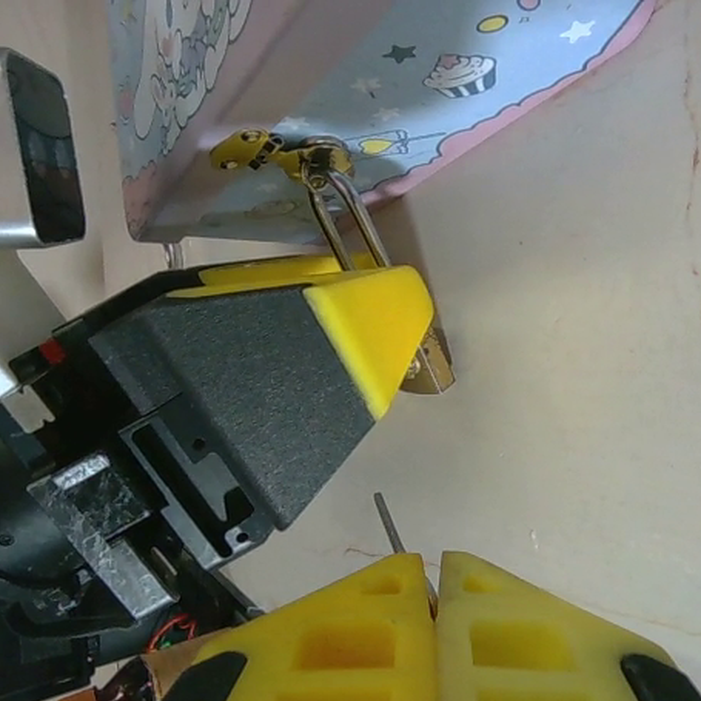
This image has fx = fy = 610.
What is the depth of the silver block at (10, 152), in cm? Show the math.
Actual size ≈ 4.3 cm
Endpoints: (10, 50), (10, 248)
Size in pixels = 248 - 50 = 198 px
Distance from the camera = focal length · actual size / size in pixels = 610 · 4.3 / 198 = 13.2 cm
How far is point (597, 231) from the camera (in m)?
0.145
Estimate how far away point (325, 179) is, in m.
0.168
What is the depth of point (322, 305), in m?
0.132
